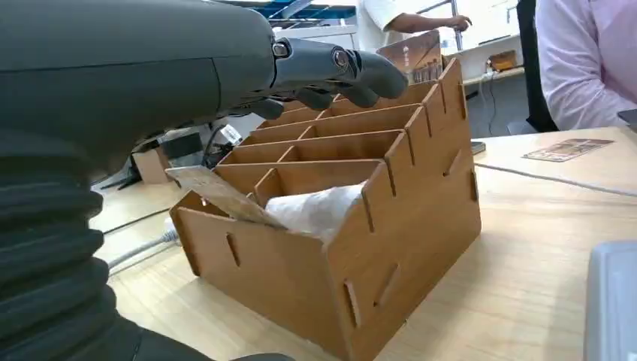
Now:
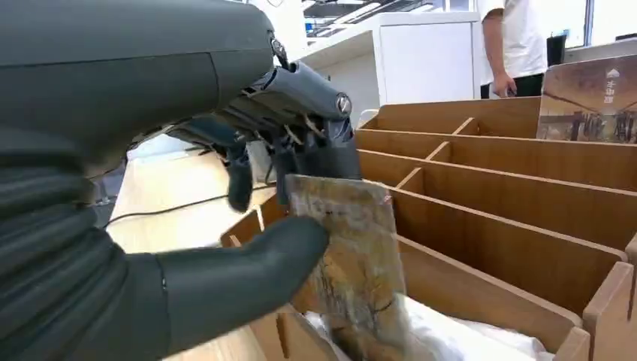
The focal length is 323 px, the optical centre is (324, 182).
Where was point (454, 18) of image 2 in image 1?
[341, 26]
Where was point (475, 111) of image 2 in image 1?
hidden
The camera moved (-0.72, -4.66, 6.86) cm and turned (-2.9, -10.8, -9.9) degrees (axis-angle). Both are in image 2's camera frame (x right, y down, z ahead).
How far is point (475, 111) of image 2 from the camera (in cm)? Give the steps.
Same point in image 1: hidden, so can't triangulate
Depth ≈ 20.6 cm
